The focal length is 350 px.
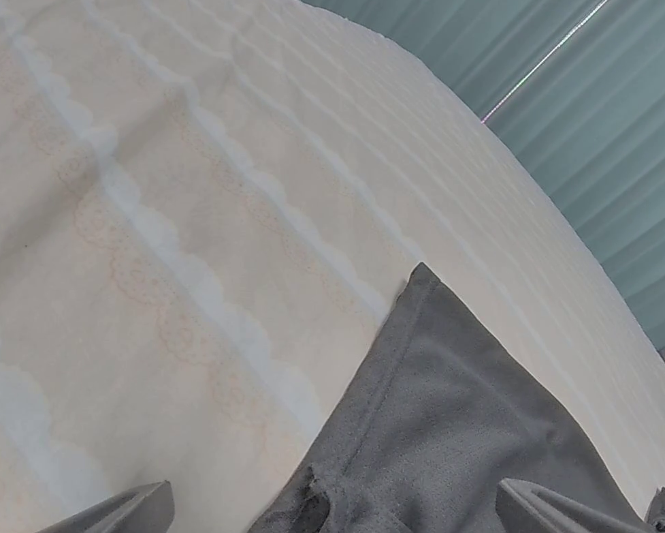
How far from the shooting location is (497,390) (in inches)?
7.81

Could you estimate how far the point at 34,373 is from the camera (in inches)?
3.27

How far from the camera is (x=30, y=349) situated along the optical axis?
86 millimetres

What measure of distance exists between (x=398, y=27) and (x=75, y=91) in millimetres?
1554

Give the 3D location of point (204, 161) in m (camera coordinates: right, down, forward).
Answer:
(-0.068, -0.057, 0.182)

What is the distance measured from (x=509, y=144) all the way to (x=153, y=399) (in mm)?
1524

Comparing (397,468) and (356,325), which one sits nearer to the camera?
(397,468)

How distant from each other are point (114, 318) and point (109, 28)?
244mm

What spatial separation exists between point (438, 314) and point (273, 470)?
136 millimetres

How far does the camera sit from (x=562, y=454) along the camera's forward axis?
198 mm

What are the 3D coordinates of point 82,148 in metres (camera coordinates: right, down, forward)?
(-0.110, -0.056, 0.137)

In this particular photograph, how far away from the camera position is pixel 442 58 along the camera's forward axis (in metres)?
1.31

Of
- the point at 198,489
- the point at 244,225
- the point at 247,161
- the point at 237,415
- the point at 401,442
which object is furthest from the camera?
the point at 247,161

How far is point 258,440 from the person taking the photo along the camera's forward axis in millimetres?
112

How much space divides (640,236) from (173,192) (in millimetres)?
1634

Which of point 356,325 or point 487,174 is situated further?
point 487,174

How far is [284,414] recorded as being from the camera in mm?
123

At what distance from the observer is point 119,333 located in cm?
10.6

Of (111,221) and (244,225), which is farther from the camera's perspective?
(244,225)

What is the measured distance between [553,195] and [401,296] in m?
1.41

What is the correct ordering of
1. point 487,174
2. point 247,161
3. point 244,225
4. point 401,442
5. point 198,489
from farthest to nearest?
point 487,174 > point 247,161 > point 244,225 > point 401,442 > point 198,489

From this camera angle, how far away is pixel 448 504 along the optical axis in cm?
12.5

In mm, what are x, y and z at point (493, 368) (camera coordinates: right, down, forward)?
(103, 63, 208)
